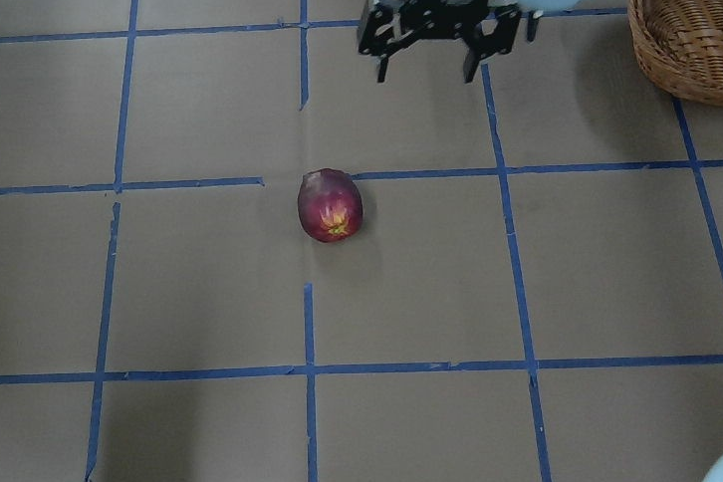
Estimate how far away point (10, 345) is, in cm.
81.5
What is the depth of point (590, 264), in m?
0.821
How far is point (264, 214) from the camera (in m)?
0.866
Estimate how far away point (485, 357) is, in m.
0.780
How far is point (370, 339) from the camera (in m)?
0.797
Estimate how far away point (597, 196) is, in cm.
85.7
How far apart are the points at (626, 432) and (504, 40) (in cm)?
43.7
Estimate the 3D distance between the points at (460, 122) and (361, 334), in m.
0.308
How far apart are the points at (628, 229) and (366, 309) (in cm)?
33.0
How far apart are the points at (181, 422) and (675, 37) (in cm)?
79.1
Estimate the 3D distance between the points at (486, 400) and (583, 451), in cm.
10.9
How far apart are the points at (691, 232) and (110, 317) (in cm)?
70.1
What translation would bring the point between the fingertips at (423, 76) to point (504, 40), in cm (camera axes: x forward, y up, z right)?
-6.1, 2.4, 6.6
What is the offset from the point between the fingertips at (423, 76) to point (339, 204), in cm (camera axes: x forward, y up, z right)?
6.0, -13.6, -8.5
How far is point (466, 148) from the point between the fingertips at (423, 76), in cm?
19.4
